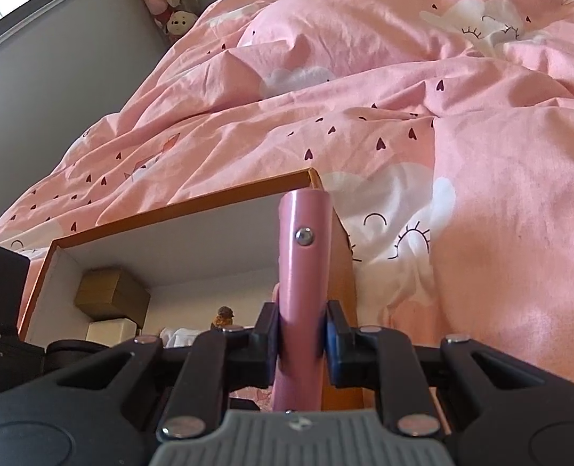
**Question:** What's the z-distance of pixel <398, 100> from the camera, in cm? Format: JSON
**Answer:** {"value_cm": 47.0}

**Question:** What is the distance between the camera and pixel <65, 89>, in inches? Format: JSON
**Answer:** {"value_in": 59.8}

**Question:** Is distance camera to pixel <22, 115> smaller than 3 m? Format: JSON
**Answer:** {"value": true}

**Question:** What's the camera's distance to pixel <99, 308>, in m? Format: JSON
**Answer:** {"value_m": 0.396}

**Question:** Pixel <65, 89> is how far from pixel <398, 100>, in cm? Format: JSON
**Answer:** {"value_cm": 162.1}

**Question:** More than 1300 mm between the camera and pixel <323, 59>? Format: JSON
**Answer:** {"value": false}

